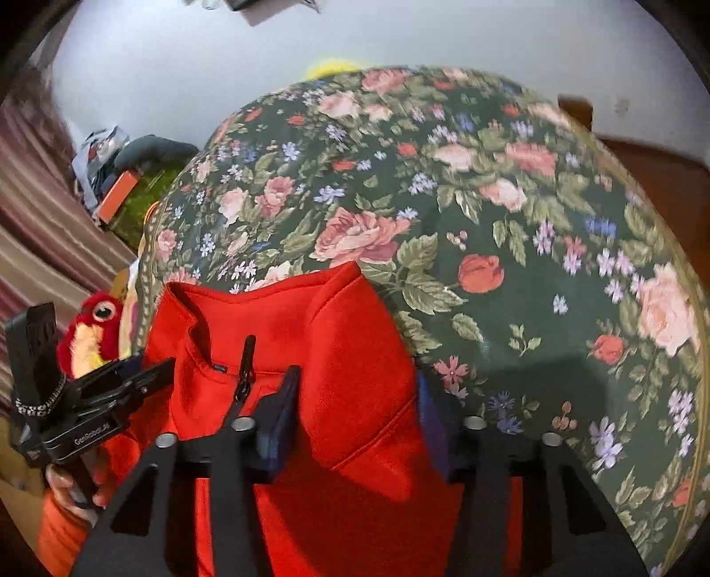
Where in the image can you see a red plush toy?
(93,329)

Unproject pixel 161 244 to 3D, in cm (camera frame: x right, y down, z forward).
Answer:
(-32.9, -9.2, 36.4)

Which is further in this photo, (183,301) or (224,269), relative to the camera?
(224,269)

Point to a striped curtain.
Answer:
(36, 200)

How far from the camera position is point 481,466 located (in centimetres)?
5.6

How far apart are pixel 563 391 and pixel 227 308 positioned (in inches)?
8.31

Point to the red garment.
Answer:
[311,320]

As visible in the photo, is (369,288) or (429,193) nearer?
(369,288)

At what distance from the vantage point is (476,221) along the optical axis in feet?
0.527

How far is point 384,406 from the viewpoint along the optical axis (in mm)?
90

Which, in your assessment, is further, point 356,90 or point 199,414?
point 356,90

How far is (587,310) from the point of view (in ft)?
0.369

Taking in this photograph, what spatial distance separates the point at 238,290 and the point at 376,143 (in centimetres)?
19.7

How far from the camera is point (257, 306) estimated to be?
15.6cm

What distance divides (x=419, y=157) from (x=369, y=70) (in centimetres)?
21.3

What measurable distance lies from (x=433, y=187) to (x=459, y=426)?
0.169 meters

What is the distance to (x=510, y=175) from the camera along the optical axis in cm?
17.3

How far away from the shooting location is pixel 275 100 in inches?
12.03

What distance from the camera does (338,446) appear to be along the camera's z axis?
0.279ft

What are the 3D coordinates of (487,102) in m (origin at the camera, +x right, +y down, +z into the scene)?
(0.157, -0.237, 0.235)
